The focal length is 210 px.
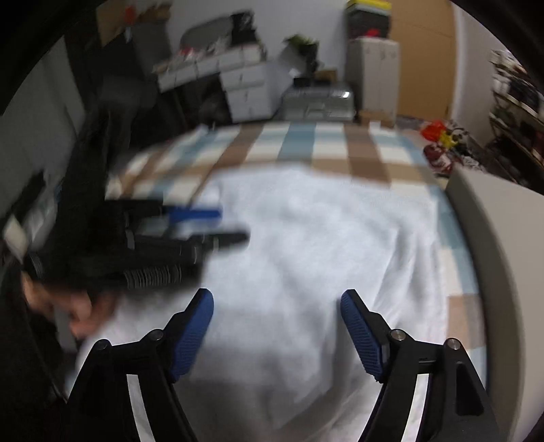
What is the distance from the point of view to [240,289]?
5.94 inches

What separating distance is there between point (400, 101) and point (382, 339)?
211.2 cm

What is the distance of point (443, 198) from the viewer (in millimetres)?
244

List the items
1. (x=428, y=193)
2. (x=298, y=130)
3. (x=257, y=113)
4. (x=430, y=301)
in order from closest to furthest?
(x=430, y=301), (x=428, y=193), (x=298, y=130), (x=257, y=113)

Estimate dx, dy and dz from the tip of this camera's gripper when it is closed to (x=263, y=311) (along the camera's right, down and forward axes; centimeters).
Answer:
(-1.2, 1.7, 0.9)

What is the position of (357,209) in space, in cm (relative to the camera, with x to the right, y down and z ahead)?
(7.2, -2.3, 18.3)

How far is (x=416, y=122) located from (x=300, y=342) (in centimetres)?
214.3

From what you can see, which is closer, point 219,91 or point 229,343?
point 229,343

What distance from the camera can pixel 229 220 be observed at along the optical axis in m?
0.199

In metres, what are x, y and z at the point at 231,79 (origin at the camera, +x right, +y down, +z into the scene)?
(-0.369, -1.192, 1.252)

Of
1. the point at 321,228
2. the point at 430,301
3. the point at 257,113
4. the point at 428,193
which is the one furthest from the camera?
the point at 257,113

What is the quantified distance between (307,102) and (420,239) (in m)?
1.282

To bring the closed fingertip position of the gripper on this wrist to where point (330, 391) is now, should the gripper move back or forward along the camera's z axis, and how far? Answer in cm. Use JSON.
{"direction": "back", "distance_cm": 2.9}

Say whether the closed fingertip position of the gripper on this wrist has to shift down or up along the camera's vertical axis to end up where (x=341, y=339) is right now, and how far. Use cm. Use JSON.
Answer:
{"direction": "down", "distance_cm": 3.1}

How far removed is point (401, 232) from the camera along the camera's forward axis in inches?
6.31

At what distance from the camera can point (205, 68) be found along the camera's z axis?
46.36 inches

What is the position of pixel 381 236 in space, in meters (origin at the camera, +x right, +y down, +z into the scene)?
(0.088, 0.002, 0.163)

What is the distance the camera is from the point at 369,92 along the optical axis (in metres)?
1.112

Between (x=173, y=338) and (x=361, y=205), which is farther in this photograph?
(x=361, y=205)

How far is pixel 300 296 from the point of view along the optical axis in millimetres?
141

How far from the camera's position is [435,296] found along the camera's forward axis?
12.5cm

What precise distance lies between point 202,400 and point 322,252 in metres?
0.145

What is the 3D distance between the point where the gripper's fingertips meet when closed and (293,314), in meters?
0.021

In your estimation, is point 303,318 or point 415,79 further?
point 415,79

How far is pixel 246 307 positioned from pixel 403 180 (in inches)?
11.46

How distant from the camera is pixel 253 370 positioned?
0.365 feet

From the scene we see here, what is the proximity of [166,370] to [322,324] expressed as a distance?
3.91 inches
